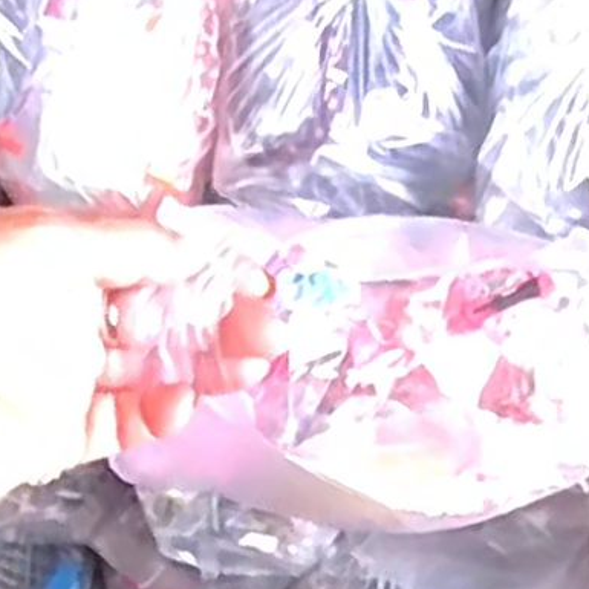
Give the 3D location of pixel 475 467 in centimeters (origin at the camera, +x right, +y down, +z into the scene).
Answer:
(7.3, 6.9, 46.5)

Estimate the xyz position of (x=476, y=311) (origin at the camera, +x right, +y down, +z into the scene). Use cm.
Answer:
(7.6, 0.7, 48.5)

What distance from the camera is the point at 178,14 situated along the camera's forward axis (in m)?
0.56

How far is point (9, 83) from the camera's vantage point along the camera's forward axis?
53.3cm

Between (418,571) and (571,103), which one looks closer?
(571,103)

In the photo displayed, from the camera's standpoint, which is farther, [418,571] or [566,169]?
[418,571]

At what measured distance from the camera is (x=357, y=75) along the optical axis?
52.9 cm

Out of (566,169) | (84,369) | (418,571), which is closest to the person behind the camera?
(84,369)

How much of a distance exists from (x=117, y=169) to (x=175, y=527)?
0.553 feet

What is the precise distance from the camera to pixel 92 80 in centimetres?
55.4

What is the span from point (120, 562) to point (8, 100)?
26.2 cm

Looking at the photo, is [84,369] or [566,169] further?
[566,169]

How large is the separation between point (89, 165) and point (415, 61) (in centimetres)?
15.9

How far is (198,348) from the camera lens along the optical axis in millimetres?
353

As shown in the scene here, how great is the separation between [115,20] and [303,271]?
16.6cm

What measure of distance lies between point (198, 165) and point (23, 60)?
0.09 meters

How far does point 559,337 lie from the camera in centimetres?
48.5

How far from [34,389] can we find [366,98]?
24.9 centimetres

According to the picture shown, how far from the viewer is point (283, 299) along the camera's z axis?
48.2 centimetres

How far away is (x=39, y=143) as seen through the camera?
0.55 metres

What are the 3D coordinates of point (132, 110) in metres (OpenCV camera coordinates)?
(-0.076, -0.087, 0.552)

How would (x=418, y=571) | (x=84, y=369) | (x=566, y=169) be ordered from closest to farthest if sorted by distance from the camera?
(x=84, y=369), (x=566, y=169), (x=418, y=571)

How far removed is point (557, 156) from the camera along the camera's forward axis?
517mm
